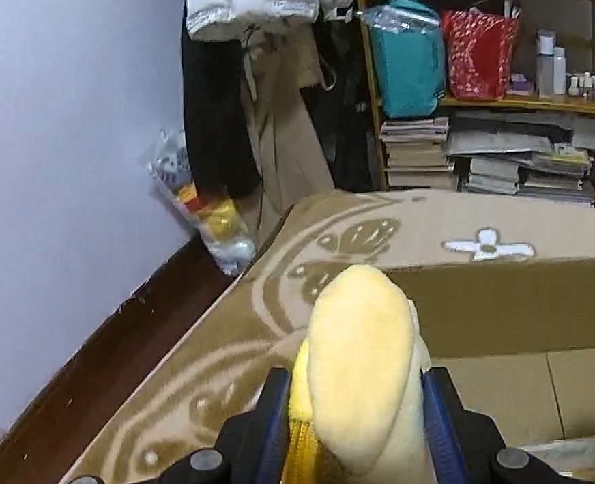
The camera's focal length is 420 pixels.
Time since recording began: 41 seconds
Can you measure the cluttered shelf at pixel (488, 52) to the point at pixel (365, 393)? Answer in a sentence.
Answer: They're about 111 centimetres apart.
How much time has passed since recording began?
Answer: 41 seconds
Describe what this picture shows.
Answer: A gripper holds a soft yellow plush item above a bed with a brown and beige patterned cover and an open cardboard box, with hanging clothes and a full shelf behind.
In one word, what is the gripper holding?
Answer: Plush
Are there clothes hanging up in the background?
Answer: Yes, some clothes are hanging near the wall.
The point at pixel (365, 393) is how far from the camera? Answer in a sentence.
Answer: It's 10 centimetres away.
